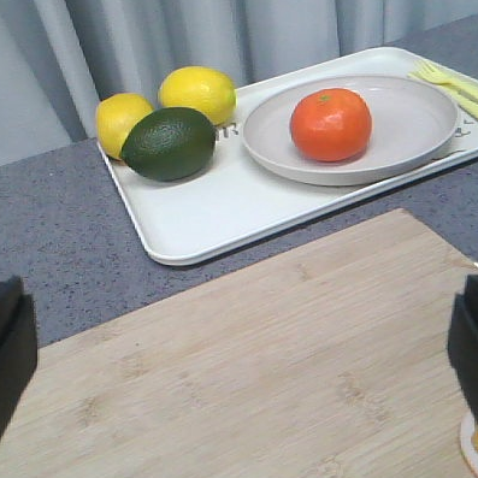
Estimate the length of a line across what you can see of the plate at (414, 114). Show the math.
Physical size ≈ 19.5 cm
Opposite edges: (243, 138), (457, 122)
Apparent size = √((457 − 243)² + (138 − 122)²) = 215 px
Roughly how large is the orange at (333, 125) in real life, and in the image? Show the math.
Physical size ≈ 6.9 cm
Opposite edges: (290, 125), (371, 125)
Apparent size = 371 − 290 = 81 px
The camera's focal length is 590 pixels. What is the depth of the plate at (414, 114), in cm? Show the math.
Distance from the camera = focal length × physical size ÷ apparent size = 590 × 19.5 ÷ 215 = 53.5 cm
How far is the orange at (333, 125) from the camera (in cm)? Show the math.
Distance from the camera = focal length × physical size ÷ apparent size = 590 × 6.9 ÷ 81 = 50.3 cm
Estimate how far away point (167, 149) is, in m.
0.509
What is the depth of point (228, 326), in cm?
36.7
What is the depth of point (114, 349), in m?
0.363
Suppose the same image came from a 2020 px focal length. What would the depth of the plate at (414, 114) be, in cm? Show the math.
Distance from the camera = focal length × physical size ÷ apparent size = 2020 × 19.5 ÷ 215 = 183.2 cm
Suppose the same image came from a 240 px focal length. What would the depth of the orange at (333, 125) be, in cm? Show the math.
Distance from the camera = focal length × physical size ÷ apparent size = 240 × 6.9 ÷ 81 = 20.4 cm
